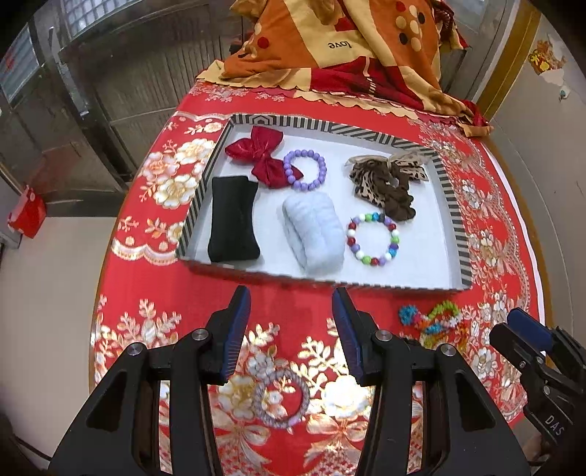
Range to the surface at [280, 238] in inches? 9.7
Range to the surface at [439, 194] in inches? 11.2
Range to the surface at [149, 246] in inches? 9.3
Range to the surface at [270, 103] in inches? 14.5
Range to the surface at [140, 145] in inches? 34.4
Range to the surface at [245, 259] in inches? 8.5
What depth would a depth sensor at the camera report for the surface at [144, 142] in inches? 33.7
